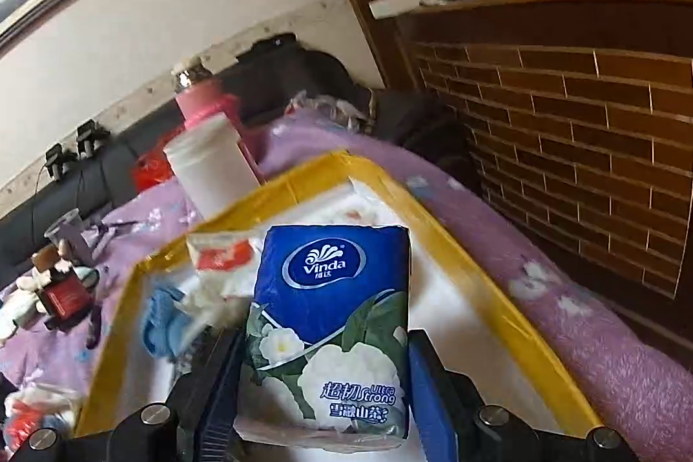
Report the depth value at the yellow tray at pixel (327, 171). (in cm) Roughly 34.7 centimetres from the viewpoint.
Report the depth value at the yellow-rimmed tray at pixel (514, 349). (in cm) Roughly 14.1 centimetres from the viewpoint.
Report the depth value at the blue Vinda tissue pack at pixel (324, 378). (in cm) Roughly 10.4 centimetres from the viewpoint.
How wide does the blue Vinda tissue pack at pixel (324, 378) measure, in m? 0.046 metres wide.
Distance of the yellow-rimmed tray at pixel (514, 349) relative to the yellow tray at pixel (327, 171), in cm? Best guess: 24.0 centimetres.
